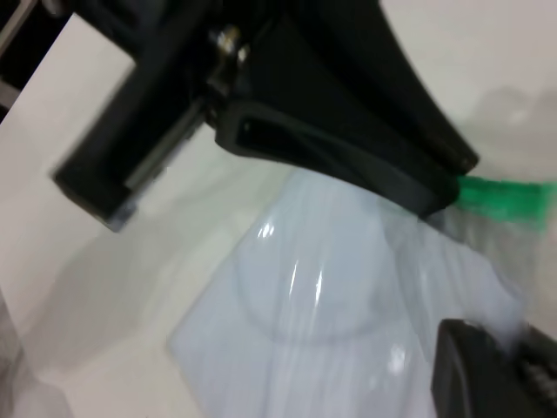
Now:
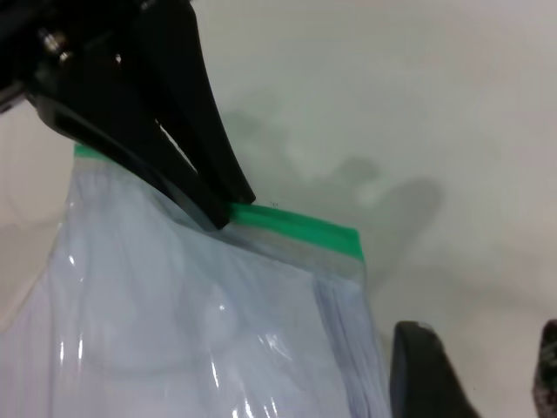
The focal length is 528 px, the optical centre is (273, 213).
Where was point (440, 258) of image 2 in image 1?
out of view
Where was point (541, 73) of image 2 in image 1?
out of view
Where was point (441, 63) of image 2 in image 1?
out of view
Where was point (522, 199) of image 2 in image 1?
out of view
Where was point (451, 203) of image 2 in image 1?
out of view
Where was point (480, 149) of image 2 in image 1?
out of view
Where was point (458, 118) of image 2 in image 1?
out of view
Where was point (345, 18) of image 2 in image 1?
out of view
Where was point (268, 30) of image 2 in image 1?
out of view
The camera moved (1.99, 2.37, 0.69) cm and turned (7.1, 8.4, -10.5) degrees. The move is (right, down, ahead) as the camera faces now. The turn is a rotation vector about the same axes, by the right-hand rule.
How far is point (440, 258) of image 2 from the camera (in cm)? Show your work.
Match in image 1: out of view, so can't triangulate
Depth by eye ≈ 27.8 cm
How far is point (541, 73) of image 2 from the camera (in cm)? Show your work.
Match in image 1: out of view, so can't triangulate
Depth by eye ≈ 31.6 cm
